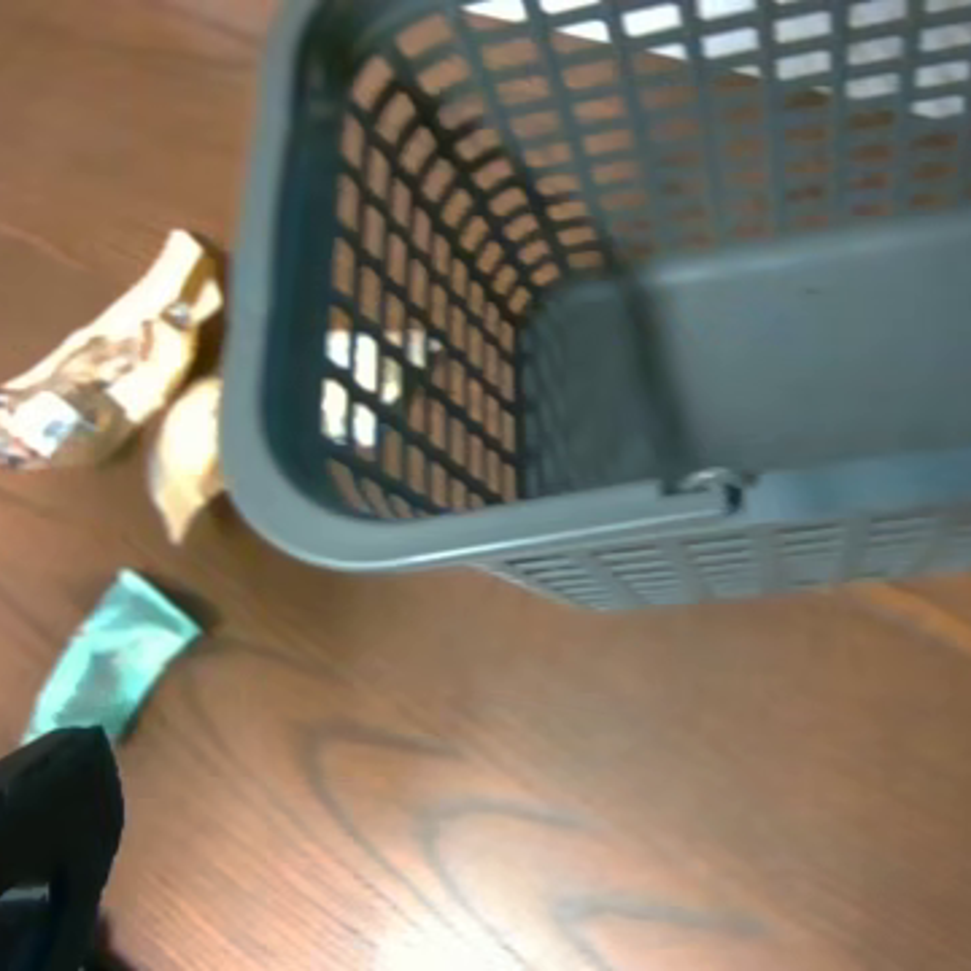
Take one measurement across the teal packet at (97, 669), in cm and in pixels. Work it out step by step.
True span ≈ 5.9 cm
Opposite edges: (67, 647), (141, 701)
Span in pixels = √((141 - 67)² + (701 - 647)²) = 92 px
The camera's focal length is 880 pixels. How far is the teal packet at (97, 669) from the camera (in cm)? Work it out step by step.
Distance from the camera = focal length × true span / span in pixels = 880 × 5.9 / 92 = 56.4 cm
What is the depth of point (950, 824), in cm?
45.8
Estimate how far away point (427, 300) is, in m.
0.459
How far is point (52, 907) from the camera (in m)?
0.086
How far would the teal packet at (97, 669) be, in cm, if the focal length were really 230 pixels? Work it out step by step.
Distance from the camera = focal length × true span / span in pixels = 230 × 5.9 / 92 = 14.8 cm
